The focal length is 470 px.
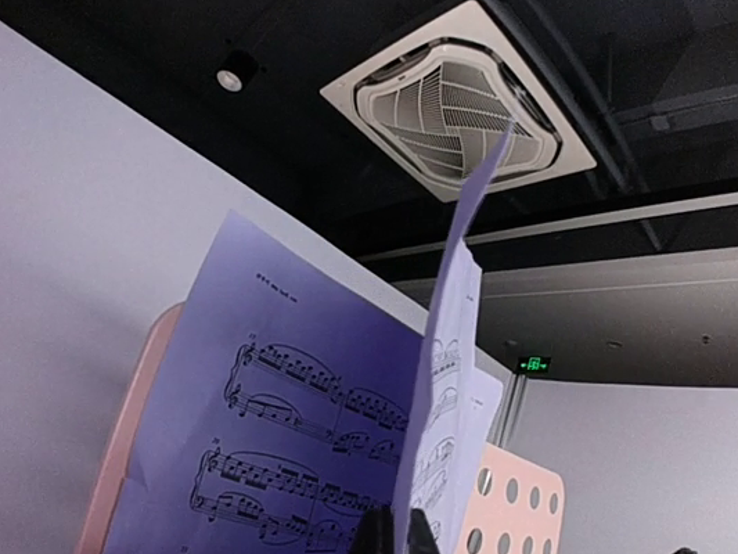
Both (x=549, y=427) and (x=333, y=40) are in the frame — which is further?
(x=333, y=40)

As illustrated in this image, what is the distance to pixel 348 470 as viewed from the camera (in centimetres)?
21.2

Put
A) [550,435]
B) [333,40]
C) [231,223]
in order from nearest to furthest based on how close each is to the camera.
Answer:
[231,223]
[550,435]
[333,40]

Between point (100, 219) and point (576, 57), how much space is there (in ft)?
6.574

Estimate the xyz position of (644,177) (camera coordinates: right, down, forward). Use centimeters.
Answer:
(140.9, -51.9, 210.8)

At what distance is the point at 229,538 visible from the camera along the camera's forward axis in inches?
6.36

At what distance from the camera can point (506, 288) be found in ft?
10.482

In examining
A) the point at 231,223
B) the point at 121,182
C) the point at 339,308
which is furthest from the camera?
the point at 121,182

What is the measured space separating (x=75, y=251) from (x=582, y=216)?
7.217 ft

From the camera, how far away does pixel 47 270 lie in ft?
1.561

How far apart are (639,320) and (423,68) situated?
2.240m

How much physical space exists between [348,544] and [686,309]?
9.981ft

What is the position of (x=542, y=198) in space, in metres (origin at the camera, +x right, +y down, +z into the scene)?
(0.938, -0.430, 2.430)

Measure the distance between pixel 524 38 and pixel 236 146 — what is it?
2921 millimetres

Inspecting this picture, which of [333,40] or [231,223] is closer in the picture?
[231,223]

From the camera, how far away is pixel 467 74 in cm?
172.7

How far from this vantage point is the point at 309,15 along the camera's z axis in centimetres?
262.2

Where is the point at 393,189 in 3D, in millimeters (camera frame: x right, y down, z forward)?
(184, -658, 3494)

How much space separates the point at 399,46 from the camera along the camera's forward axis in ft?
5.700

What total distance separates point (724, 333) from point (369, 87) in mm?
2697

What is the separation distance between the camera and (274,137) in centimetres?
376.0

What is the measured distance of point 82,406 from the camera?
485 millimetres

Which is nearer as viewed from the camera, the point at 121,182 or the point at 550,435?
the point at 121,182
